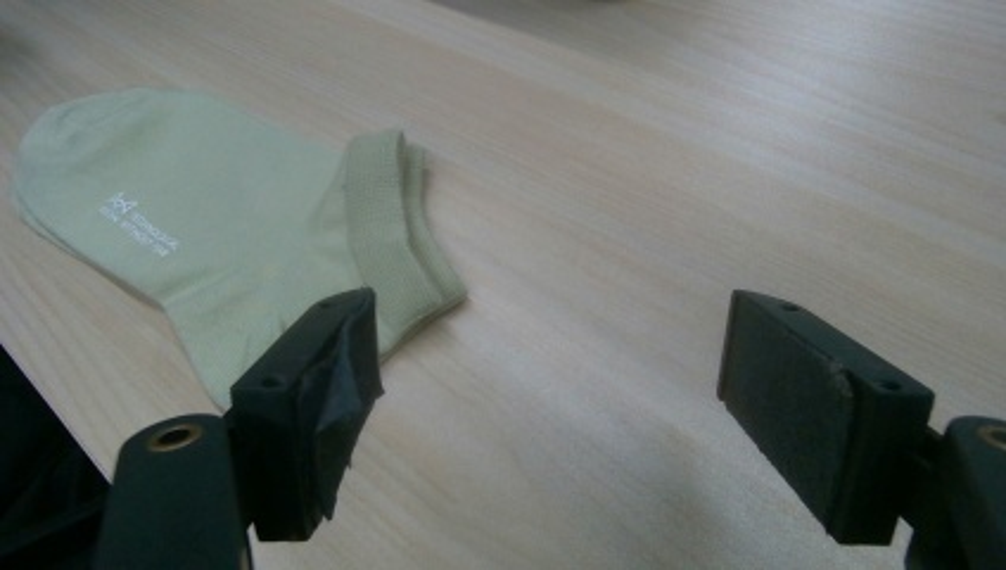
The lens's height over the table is five inches.
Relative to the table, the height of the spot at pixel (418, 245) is zero inches.
